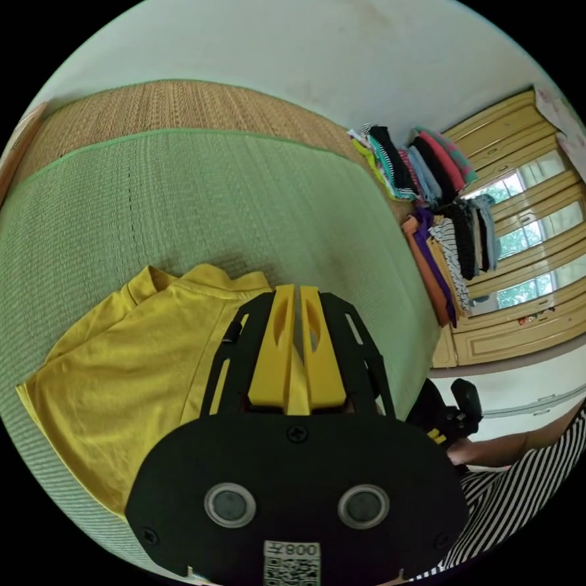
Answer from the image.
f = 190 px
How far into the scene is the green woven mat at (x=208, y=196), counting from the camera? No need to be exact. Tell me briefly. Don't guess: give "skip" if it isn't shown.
Roughly 9 inches from the viewpoint.
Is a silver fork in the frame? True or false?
False.
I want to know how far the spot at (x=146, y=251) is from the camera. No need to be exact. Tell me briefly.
Depth: 7 inches.
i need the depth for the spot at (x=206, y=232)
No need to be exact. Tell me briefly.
The spot at (x=206, y=232) sits about 8 inches away.
